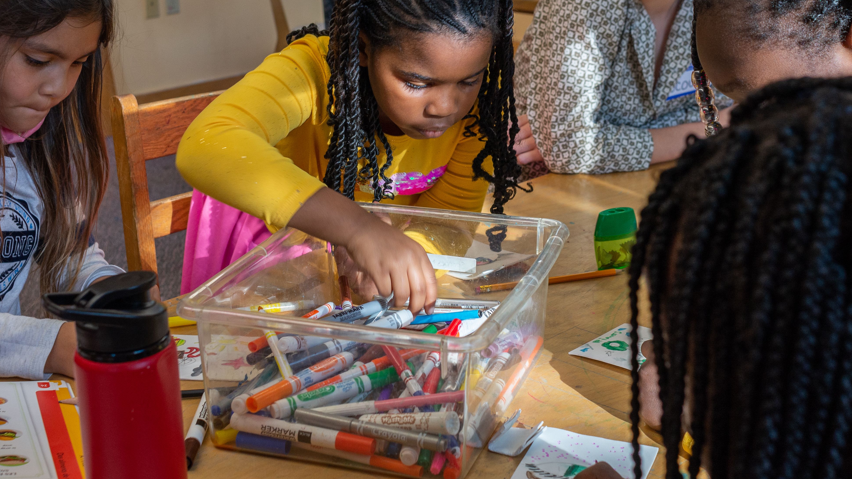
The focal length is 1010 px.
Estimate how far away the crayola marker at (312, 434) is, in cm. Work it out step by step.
Edges: (230, 420), (375, 447)
True size across the view ≈ 12.5 cm
Size in the image = √((375 − 230)² + (447 − 420)²) = 147 px
Depth = focal length × true size / size in the image = 1010 × 12.5 / 147 = 85.9 cm
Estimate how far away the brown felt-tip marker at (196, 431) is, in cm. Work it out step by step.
Edges: (202, 396), (188, 467)
True size across the view ≈ 6.5 cm
Size in the image = √((202 − 188)² + (467 − 396)²) = 72 px
Depth = focal length × true size / size in the image = 1010 × 6.5 / 72 = 91.2 cm
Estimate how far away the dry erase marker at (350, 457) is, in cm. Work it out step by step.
Edges: (291, 442), (423, 472)
True size across the view ≈ 11.2 cm
Size in the image = √((423 − 291)² + (472 − 442)²) = 135 px
Depth = focal length × true size / size in the image = 1010 × 11.2 / 135 = 83.8 cm
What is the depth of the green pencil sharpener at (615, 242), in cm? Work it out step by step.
Edges: (615, 207), (615, 269)
True size across the view ≈ 7.8 cm
Size in the image = 269 − 207 = 62 px
Depth = focal length × true size / size in the image = 1010 × 7.8 / 62 = 127.1 cm
